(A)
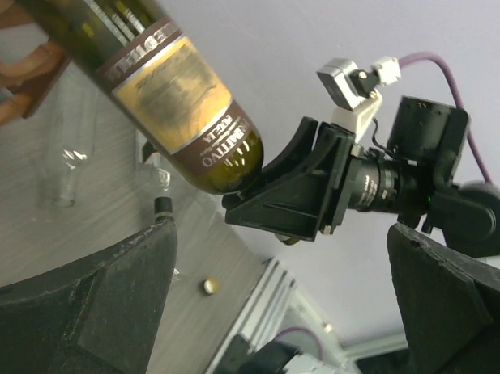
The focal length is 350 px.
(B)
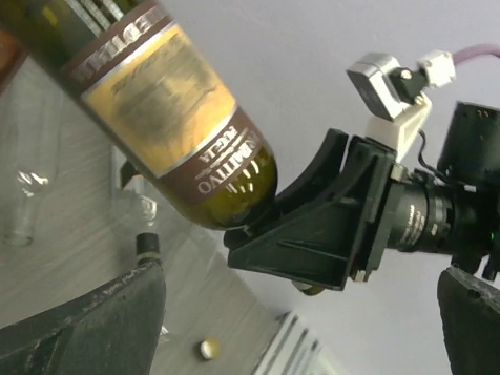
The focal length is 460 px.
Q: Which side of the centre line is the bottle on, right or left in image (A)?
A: Left.
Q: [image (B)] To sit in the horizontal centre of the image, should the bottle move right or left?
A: Right.
